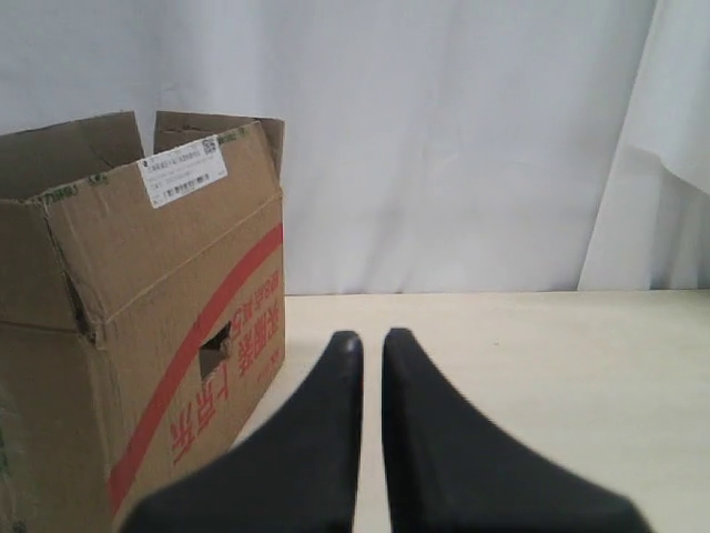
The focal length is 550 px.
Am I right that the spot at pixel (125, 444) is closer to the camera than the spot at pixel (224, 176), or not? Write 1 for yes and 0 for no.
=> 1
How far is the cardboard box at pixel (168, 332) from me, looking through this camera? Answer in a sentence.
=> The cardboard box at pixel (168, 332) lies at roughly 33.9 centimetres from the camera.
please estimate depth for the spot at pixel (119, 446)
Answer in a sentence.
=> The depth of the spot at pixel (119, 446) is 30.2 centimetres.
Quick one: the spot at pixel (624, 282) nearer the lens than the spot at pixel (667, 119)? Write 1 for yes and 0 for no.
=> 0
Estimate depth: the spot at pixel (353, 188). Answer in a sentence.
=> Along the camera's viewing axis, the spot at pixel (353, 188) is 68.1 centimetres out.
